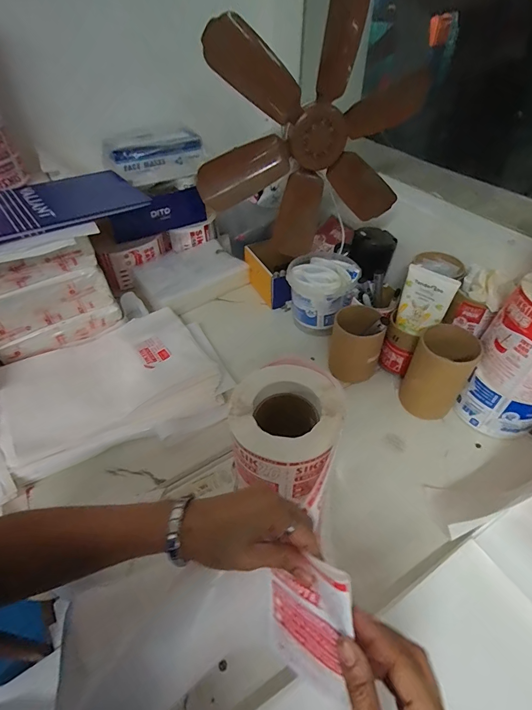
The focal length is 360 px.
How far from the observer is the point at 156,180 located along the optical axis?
0.742 metres

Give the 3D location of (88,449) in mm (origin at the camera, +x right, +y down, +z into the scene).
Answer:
(-256, 136, 522)

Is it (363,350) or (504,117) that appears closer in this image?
(363,350)

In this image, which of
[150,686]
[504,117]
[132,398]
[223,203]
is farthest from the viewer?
[504,117]

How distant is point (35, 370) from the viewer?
0.597 metres

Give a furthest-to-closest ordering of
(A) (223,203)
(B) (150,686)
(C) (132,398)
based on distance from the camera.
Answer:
(C) (132,398), (A) (223,203), (B) (150,686)

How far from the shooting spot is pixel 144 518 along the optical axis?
1.003 ft

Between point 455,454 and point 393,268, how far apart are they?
37.3cm

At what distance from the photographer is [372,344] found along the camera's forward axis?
0.568 meters

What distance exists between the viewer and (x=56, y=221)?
515 mm

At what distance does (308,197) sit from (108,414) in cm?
42.8

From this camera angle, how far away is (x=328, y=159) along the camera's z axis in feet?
1.627

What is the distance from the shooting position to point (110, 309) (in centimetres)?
65.6

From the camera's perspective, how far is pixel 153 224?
78.9 cm

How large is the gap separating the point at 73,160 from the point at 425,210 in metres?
0.617

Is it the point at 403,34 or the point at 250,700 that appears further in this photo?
the point at 403,34

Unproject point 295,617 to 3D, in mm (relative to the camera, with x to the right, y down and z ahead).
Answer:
(25, 220, 303)

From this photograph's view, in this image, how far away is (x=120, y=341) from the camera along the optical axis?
0.648 metres

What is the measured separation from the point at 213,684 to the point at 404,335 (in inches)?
19.45

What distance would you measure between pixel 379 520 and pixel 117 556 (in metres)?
0.309

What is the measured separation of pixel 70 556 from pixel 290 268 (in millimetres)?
535

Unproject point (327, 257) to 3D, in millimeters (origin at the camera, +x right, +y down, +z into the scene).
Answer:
(122, -193, 719)

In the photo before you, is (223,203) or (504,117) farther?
(504,117)
